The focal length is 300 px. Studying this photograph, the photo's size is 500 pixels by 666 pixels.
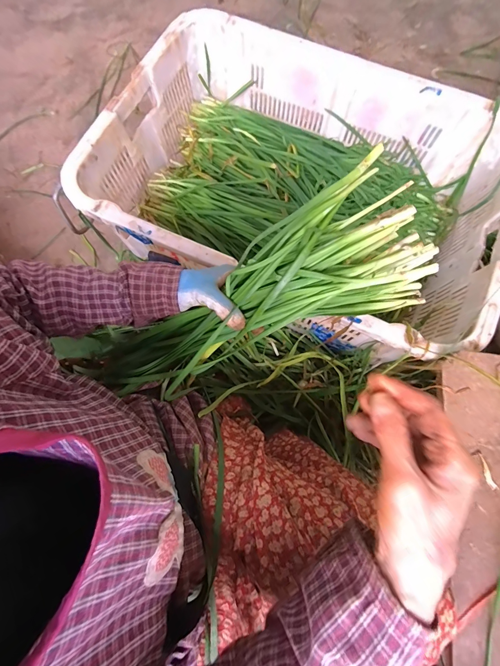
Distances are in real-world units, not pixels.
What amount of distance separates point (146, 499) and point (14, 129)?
3.989ft

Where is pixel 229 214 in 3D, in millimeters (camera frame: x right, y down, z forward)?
(-40, -229, 578)

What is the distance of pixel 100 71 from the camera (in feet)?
3.24

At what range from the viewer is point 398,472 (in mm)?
195

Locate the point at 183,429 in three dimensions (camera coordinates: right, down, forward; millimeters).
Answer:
(-84, 122, 380)

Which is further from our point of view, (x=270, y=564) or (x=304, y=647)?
(x=270, y=564)

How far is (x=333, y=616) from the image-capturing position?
20.1 cm

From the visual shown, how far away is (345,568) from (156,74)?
76.7 centimetres

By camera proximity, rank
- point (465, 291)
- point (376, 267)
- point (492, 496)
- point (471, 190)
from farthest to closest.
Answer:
point (471, 190) > point (465, 291) > point (492, 496) > point (376, 267)

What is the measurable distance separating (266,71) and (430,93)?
31.3cm

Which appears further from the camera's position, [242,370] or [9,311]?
[242,370]

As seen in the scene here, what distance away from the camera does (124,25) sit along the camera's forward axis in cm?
106.0

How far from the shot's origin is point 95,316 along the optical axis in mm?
355

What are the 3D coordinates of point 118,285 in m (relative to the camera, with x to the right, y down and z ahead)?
(-0.155, -0.056, 0.352)

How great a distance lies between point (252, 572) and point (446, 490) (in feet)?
0.81

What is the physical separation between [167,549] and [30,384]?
176 millimetres

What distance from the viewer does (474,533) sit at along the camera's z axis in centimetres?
33.0

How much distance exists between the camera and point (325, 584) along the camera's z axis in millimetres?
225

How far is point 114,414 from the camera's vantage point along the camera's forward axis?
0.978ft

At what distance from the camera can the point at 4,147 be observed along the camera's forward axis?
35.58 inches

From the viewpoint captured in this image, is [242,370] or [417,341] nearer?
[417,341]

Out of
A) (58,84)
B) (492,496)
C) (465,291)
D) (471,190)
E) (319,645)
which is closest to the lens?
(319,645)

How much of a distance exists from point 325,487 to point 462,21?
1.64 meters
